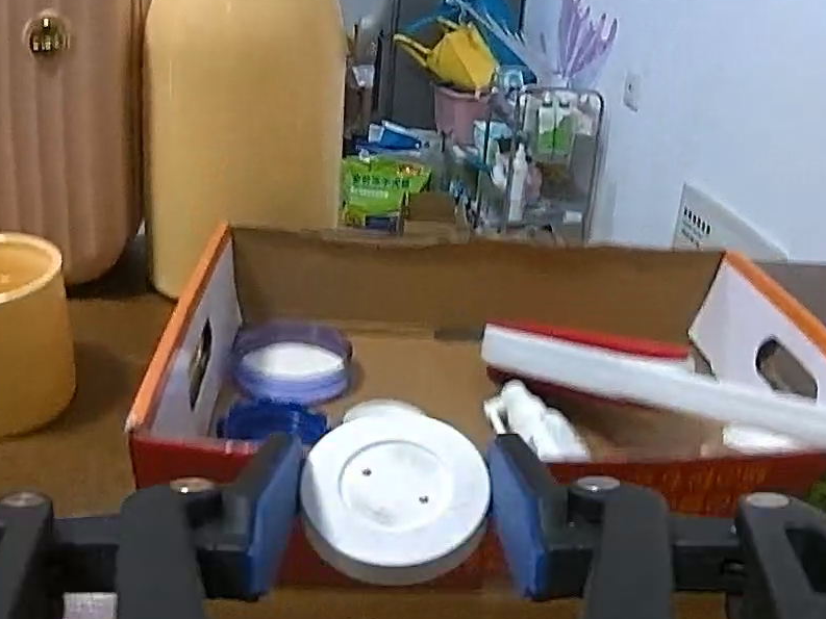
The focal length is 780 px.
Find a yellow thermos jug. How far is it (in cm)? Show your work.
Pixel: (248, 100)
Edges: (142, 47), (346, 75)
Apparent span = sqrt((346 - 142)^2 + (75 - 47)^2) = 206 px
Actual span: about 13.7 cm
Depth = focal length * actual span / apparent span = 780 * 13.7 / 206 = 51.9 cm
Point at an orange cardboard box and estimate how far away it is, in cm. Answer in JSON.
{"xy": [787, 344], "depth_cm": 40.2}
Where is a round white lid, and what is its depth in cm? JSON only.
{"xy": [397, 485], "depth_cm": 13.4}
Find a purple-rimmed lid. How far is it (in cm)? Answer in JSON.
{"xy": [293, 362], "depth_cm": 44.5}
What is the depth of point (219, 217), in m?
0.50
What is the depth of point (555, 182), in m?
2.16
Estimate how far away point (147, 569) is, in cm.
7.7
